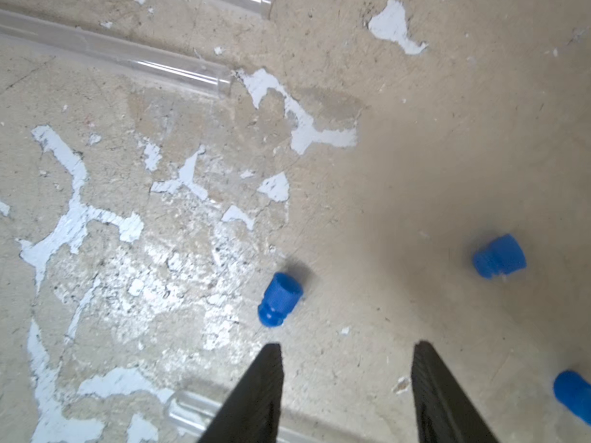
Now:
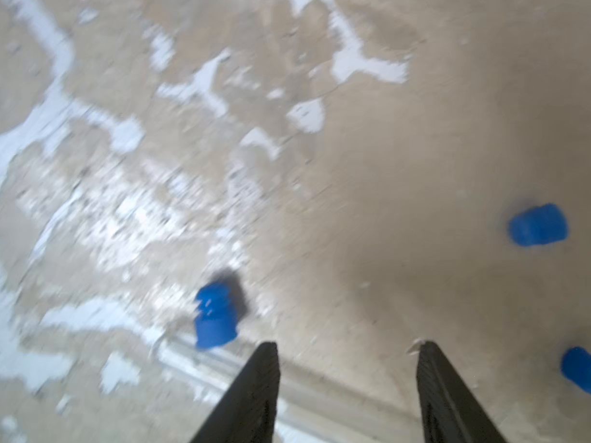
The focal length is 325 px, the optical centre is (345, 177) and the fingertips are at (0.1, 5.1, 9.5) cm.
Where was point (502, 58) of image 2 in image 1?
[442, 108]
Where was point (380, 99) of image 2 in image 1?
[335, 163]
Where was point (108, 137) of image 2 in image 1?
[117, 231]
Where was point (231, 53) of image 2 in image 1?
[206, 147]
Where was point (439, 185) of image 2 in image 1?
[400, 231]
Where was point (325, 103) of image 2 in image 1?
[289, 174]
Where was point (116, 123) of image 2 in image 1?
[123, 219]
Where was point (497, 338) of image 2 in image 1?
[482, 370]
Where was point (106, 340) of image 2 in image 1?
[129, 403]
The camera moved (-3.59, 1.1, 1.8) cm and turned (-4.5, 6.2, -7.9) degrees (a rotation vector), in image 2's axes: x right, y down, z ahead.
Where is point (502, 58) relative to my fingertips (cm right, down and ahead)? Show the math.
In image 1: (442, 108)
Lens distortion: small
Without the rotation = (442, 108) rotated by (4.5, -6.2, 7.9) degrees = (416, 95)
Shift in x = 416 - 502 = -86 px
Pixels from centre = 416 - 345 = 71 px
Depth = (focal length · move right - pixels from centre · move ahead) / shift = (325 · (-3.59) - 71 · 1.8) / (-86) = (-1166.75 - 127.8) / (-86) = -1294.55 / (-86) = 15.1 cm
Right of the camera ≈ 7.3 cm
Down from the camera ≈ -5.1 cm
From the fingertips = (right, down, depth) - fingertips = (7.3, -5.1, 15.1) - (0.1, 5.1, 9.5) = (7.2, -10.2, 5.6) cm
Is that point where the fingertips would close? no
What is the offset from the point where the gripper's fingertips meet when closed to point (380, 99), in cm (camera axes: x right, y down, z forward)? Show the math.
In image 1: (335, 163)
Lens distortion: small
Without the rotation = (335, 163) rotated by (4.5, -6.2, 7.9) degrees = (303, 133)
Shift in x = 303 - 380 = -77 px
Pixels from centre = 303 - 345 = -42 px
Depth = (focal length · move right - pixels from centre · move ahead) / shift = (325 · (-3.59) - (-42) · 1.8) / (-77) = (-1166.75 - (-75.6)) / (-77) = -1091.15 / (-77) = 14.2 cm
Right of the camera ≈ 1.5 cm
Down from the camera ≈ -3.1 cm
From the fingertips = (right, down, depth) - fingertips = (1.5, -3.1, 14.2) - (0.1, 5.1, 9.5) = (1.4, -8.2, 4.7) cm
Is that point where the fingertips would close? no
